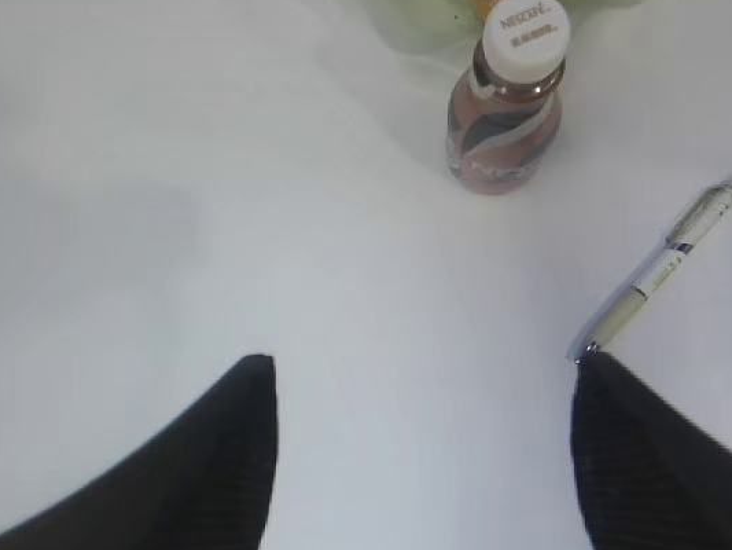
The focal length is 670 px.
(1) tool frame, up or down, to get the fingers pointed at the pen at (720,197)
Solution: Down.
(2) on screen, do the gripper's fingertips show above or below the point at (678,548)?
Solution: Above.
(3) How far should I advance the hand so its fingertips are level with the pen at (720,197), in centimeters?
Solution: 27.1 centimeters.
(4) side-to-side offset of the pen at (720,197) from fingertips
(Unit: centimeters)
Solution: Right by 17.4 centimeters.
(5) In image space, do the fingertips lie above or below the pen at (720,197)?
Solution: Below.
